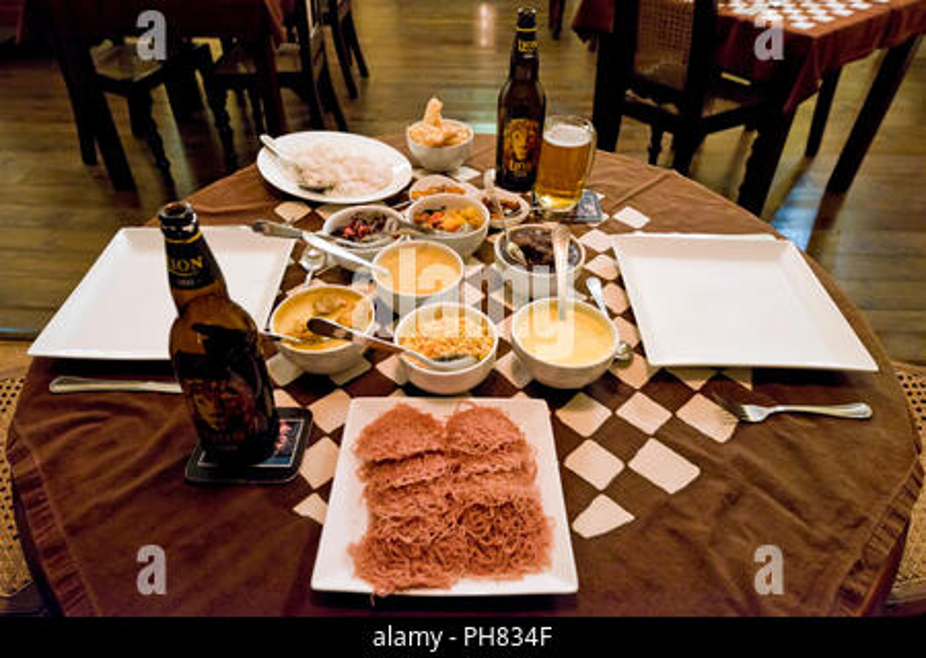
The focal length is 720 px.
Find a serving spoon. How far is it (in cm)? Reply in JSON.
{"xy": [385, 346], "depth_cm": 77.0}
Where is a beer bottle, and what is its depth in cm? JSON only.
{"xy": [215, 350], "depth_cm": 66.7}
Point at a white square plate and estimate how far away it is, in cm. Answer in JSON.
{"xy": [357, 513], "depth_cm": 66.4}
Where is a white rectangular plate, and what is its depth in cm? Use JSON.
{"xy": [145, 293], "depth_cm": 89.3}
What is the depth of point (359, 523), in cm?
65.8
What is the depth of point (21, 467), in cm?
71.0
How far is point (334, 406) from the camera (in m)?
0.781
